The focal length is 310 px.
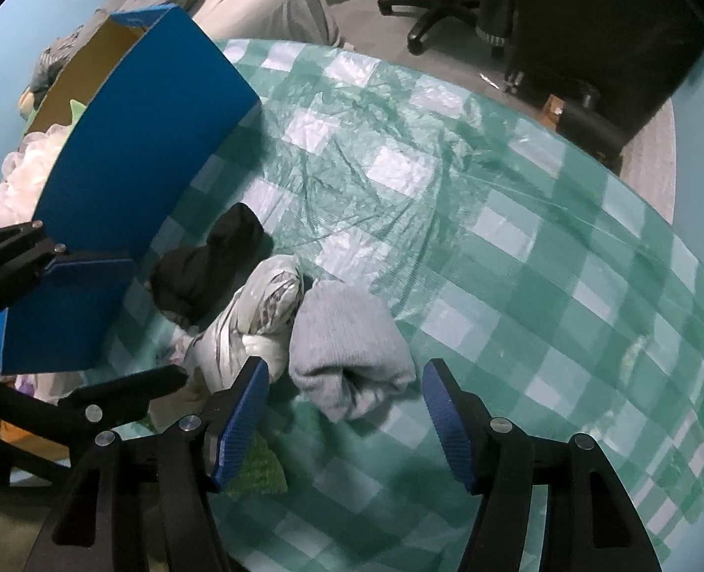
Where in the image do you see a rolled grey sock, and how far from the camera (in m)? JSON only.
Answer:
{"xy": [347, 358], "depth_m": 0.110}

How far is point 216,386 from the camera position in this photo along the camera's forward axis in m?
0.131

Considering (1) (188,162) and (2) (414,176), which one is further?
(1) (188,162)

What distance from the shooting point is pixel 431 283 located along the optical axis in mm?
153

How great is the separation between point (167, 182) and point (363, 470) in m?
0.225

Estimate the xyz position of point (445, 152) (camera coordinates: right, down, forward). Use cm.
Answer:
(5.3, -7.6, 15.7)

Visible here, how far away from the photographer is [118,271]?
0.124m

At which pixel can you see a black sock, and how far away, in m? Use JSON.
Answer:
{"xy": [207, 274], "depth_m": 0.152}

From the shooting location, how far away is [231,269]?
0.162 meters

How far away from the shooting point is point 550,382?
0.431 ft

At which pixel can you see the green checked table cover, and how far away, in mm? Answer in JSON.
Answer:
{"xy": [506, 263], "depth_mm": 145}

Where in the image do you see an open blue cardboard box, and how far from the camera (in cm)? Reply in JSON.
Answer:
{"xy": [133, 164], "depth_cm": 14.7}

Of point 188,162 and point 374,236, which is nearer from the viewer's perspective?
point 374,236

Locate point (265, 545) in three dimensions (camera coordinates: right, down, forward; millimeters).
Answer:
(-60, 185, 154)

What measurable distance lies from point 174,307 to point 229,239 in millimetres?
49

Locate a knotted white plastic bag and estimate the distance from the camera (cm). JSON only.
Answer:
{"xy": [253, 324], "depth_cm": 13.7}

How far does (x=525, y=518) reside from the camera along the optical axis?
0.042m

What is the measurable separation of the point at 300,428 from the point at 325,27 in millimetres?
1219

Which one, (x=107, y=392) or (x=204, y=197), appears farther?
(x=204, y=197)

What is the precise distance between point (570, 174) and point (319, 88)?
0.171 meters

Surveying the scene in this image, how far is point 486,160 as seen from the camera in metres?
0.151

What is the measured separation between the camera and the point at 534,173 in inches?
5.66
